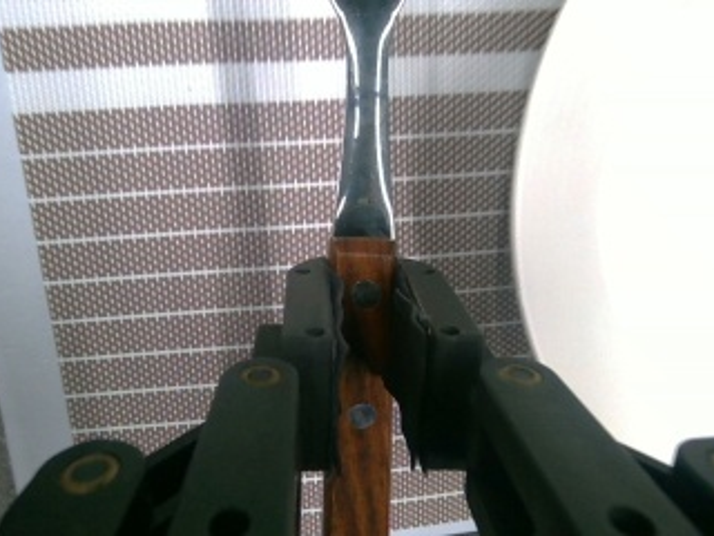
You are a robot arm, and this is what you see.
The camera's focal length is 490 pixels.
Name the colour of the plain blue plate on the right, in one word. White
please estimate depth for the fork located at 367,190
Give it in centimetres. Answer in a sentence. I'd estimate 9.4 cm.
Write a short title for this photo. Gripper holding a wooden-handled utensil
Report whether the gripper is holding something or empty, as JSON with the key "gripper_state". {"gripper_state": "holding something"}
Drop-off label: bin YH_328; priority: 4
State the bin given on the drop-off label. Bin YH_328
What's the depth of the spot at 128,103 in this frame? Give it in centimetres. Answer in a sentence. The spot at 128,103 sits about 13.8 cm away.
